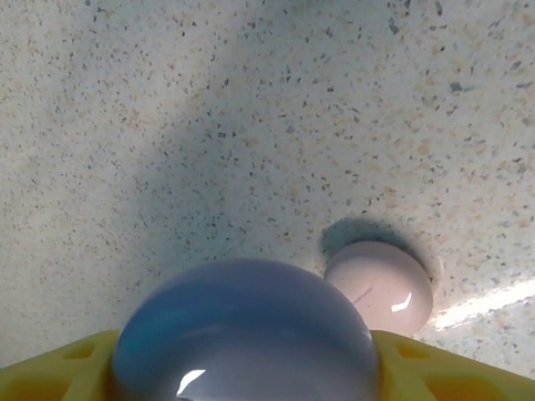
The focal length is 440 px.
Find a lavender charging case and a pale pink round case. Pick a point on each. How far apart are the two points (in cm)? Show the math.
Lavender charging case: at (243, 356), depth ≈ 7.0 cm
Pale pink round case: at (380, 283), depth ≈ 18.7 cm
Offset in the image plane ≈ 6.1 cm
Depth offset = 18.7 − 7.0 = 11.7 cm
Distance = √(offset in the image plane² + depth offset²) = √(6.1² + 11.7²) = 13.2 cm
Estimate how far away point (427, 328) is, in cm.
20.8
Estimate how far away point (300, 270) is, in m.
0.080
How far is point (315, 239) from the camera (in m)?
0.222
